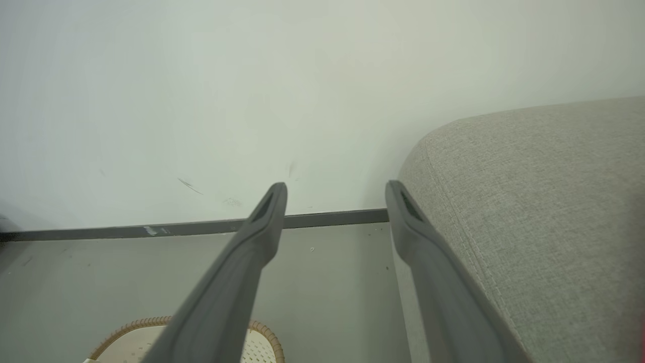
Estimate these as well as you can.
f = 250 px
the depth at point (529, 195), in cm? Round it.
Estimated at 18 centimeters.
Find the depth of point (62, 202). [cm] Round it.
65 centimeters.
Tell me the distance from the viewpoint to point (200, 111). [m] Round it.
Its depth is about 0.45 meters.
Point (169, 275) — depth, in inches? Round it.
It's about 23 inches away.
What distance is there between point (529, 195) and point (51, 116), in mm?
Roughly 774 millimeters.
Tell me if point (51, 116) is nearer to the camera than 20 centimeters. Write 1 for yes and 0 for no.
0
